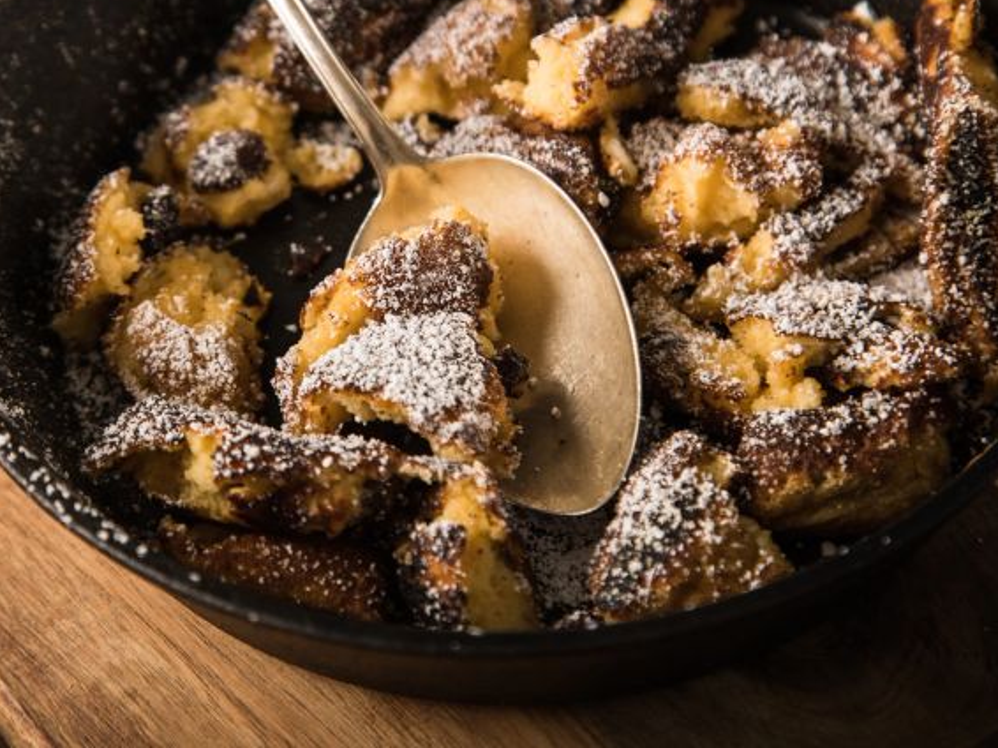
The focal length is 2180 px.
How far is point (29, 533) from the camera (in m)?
0.35
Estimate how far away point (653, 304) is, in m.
0.35
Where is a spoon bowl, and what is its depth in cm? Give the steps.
Location: (542, 320)
Edge pixels: (468, 157), (616, 489)
Apparent size = √((616 − 468)² + (489 − 157)²) = 363 px
Actual size ≈ 5.7 cm
Distance from the camera = focal length × actual size / apparent size = 2180 × 5.7 / 363 = 34.2 cm
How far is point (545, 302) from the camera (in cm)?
34.9
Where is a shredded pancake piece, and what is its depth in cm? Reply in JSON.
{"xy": [972, 177], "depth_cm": 33.9}
